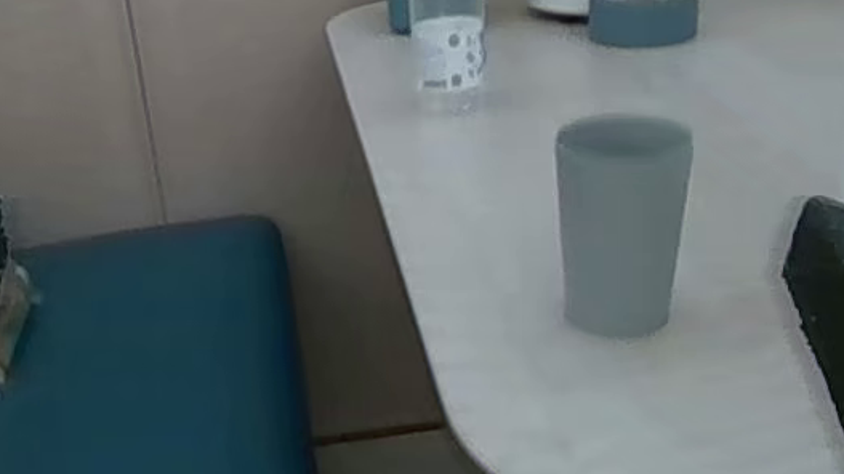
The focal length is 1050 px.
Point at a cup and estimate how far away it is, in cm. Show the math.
Pixel: (620, 152)
Opposite edges: (624, 116), (624, 337)
Apparent size = 337 - 116 = 221 px
True size ≈ 13.0 cm
Distance from the camera = focal length · true size / apparent size = 1050 · 13.0 / 221 = 61.8 cm
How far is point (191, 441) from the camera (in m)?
1.053
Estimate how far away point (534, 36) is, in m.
1.220
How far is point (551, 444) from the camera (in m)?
0.526
